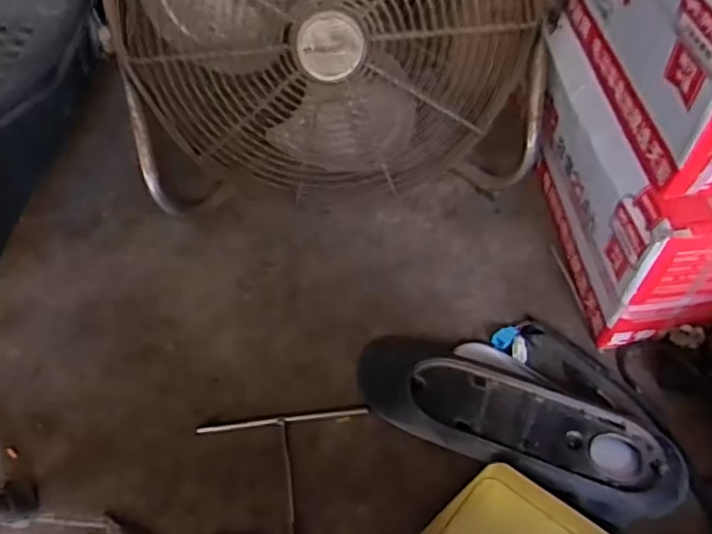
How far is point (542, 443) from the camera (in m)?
0.69
